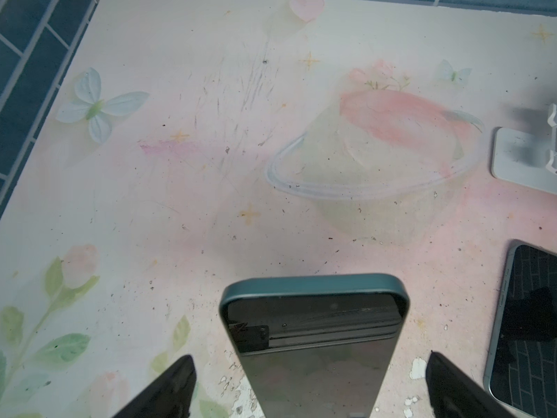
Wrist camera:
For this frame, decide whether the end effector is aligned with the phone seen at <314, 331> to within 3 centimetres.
yes
